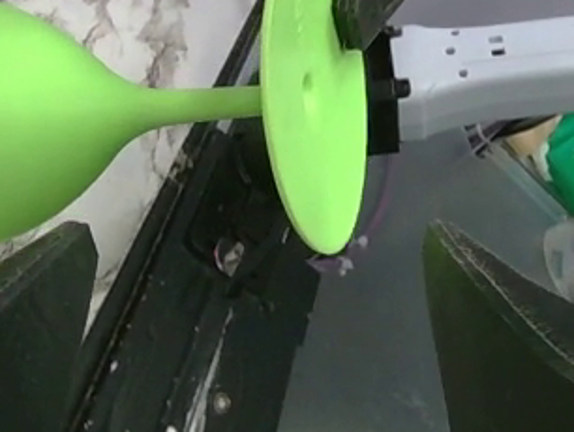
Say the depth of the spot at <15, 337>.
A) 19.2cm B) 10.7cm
B
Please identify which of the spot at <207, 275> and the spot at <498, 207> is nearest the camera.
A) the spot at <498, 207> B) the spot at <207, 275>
B
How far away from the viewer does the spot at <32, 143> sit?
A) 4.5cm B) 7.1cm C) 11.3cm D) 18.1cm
D
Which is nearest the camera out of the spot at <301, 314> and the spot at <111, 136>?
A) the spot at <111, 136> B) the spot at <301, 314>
A
